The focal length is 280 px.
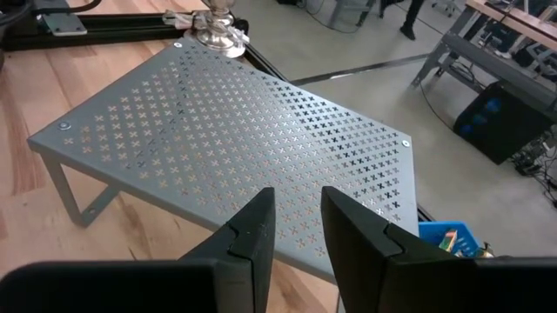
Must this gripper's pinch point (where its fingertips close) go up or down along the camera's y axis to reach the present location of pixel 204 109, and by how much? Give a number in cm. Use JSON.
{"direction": "up", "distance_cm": 6.4}

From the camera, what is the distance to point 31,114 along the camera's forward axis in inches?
15.11

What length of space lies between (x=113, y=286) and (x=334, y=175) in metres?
0.254

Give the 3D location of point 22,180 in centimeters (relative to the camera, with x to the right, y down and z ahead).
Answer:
(-29.4, 3.0, 32.4)

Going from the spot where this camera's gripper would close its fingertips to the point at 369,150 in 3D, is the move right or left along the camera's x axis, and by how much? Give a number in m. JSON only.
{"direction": "right", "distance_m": 0.092}

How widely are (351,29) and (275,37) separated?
1.256 m

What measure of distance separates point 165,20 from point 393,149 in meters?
0.522

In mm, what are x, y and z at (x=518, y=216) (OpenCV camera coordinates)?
(1769, 456, 2059)

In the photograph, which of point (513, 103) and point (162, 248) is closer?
point (162, 248)

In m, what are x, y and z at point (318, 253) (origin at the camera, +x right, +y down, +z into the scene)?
(0.031, 0.076, 0.217)

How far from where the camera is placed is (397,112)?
8.368ft

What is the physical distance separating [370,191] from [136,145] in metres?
0.215

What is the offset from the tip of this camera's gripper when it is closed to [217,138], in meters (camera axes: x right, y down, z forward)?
(-0.067, -0.034, 0.157)

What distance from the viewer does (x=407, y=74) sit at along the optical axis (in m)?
3.150

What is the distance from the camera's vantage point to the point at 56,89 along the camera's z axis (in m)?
0.424

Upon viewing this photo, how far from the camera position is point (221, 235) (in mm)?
69

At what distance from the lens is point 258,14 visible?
10.186 feet

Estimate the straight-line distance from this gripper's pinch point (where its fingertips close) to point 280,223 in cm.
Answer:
12.1

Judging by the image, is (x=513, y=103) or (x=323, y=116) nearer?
(x=323, y=116)

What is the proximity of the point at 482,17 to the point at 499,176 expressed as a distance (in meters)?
1.479

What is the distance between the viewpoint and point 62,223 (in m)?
0.306

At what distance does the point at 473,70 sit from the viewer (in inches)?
118.26

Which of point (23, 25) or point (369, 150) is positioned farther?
point (23, 25)

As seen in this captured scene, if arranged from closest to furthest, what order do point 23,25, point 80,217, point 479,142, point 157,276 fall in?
point 157,276
point 80,217
point 23,25
point 479,142

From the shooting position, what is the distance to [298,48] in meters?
2.832

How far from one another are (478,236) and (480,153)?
101.1 cm

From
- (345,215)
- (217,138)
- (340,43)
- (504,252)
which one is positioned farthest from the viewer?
(340,43)
